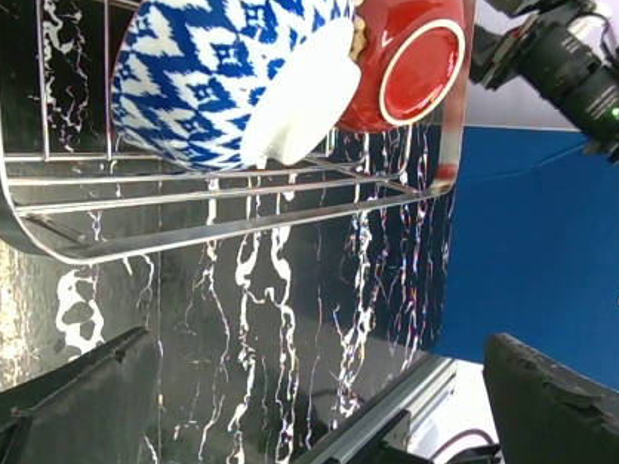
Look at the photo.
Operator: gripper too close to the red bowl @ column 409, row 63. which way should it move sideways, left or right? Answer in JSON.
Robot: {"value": "left"}
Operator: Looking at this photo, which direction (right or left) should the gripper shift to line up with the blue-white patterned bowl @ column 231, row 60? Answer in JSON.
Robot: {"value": "left"}
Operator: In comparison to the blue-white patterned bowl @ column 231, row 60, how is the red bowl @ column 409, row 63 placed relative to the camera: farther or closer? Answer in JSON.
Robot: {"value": "farther"}
